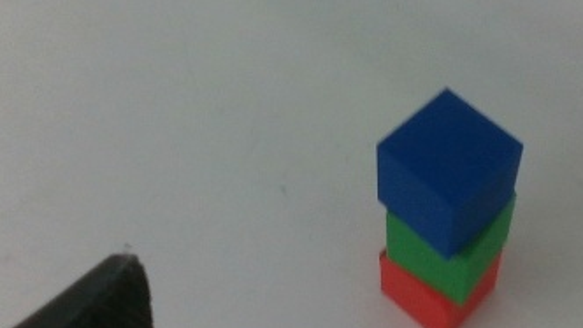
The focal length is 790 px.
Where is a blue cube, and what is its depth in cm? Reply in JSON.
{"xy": [450, 156], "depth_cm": 36.9}
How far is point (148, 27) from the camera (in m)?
0.623
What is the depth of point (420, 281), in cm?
43.4
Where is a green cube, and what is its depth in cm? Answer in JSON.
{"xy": [450, 274], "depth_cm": 40.7}
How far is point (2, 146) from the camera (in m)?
0.560
